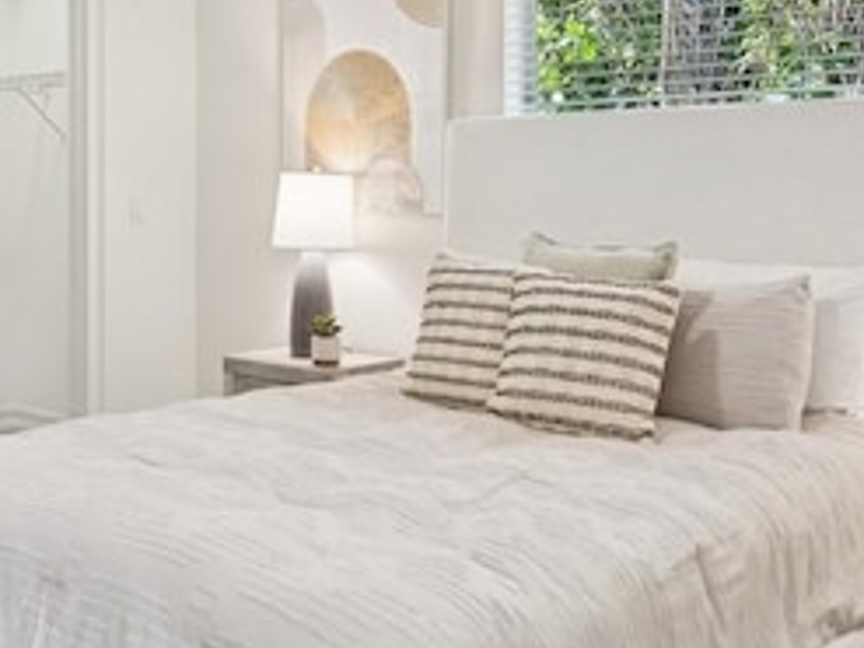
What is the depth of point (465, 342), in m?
2.93
